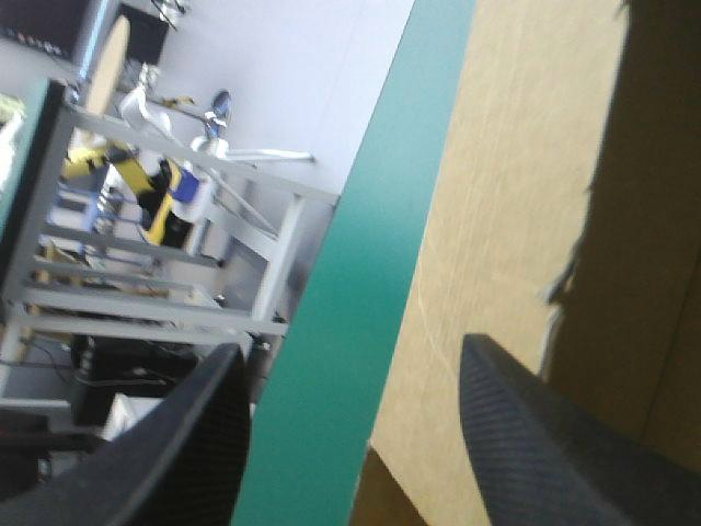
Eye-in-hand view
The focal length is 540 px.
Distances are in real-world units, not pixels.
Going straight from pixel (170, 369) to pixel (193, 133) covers 8.2 feet.
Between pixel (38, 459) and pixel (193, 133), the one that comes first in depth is pixel (38, 459).
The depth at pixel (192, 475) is 0.3 feet.
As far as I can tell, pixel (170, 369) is 8.7 feet from the camera.
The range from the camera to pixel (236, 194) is 9.6 feet.
